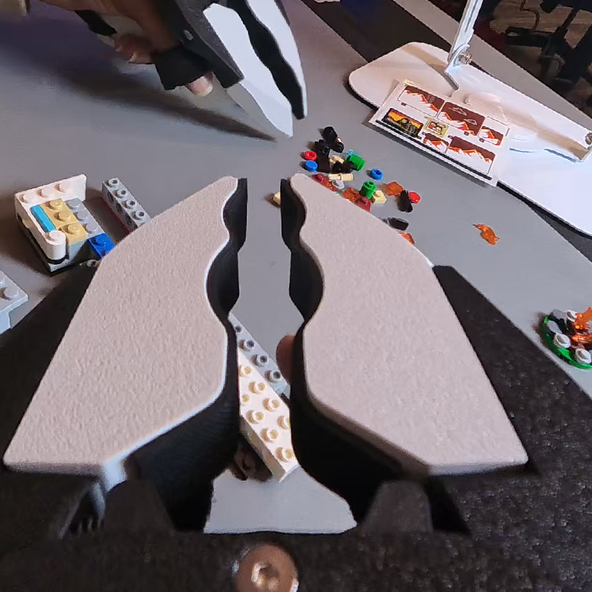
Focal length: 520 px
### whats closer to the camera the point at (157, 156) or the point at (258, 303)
The closer one is the point at (258, 303).

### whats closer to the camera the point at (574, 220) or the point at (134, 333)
The closer one is the point at (134, 333).

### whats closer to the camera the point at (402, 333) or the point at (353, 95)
The closer one is the point at (402, 333).

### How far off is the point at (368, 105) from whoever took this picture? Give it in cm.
About 38.6 cm from the camera.

